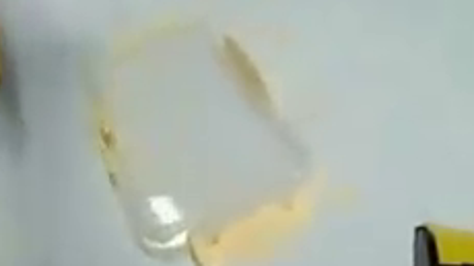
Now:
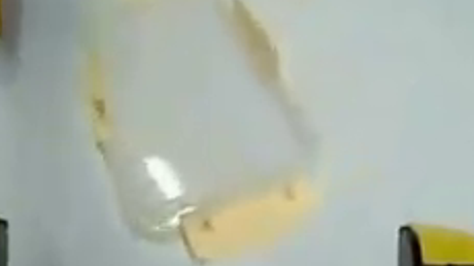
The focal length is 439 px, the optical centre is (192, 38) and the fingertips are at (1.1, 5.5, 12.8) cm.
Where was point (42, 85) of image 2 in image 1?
[46, 129]
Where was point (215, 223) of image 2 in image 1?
[221, 238]
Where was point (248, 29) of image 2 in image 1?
[240, 64]
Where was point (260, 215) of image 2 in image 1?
[262, 228]
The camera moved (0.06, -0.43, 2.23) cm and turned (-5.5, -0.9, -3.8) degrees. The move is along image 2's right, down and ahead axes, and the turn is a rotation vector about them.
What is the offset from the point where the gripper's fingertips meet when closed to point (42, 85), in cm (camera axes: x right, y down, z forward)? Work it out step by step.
Match in image 1: (46, 129)
Lens distortion: small
With the camera's turn undone = (46, 129) rotated by (5.5, 0.9, 3.8) degrees = (51, 76)
Disparity in x = 51 - 42 = 9 px, too small to triangulate
Depth ~ 27.3 cm
Right of the camera ~ -9.8 cm
Down from the camera ~ 3.1 cm
Offset = (right, down, depth) - fingertips = (-9.8, 3.1, 27.3) - (1.1, 5.5, 12.8) = (-10.9, -2.4, 14.5) cm
If I closed now, would that point be between the fingertips? no
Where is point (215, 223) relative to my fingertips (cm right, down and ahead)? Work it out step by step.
Match in image 1: (221, 238)
Lens distortion: too large to triangulate
Depth ~ 18.8 cm
Right of the camera ~ 1.1 cm
Down from the camera ~ 8.5 cm
Offset = (right, down, depth) - fingertips = (1.1, 8.5, 18.8) - (1.1, 5.5, 12.8) = (0.0, 3.0, 6.0) cm
If I closed now, would that point be between the fingertips? no
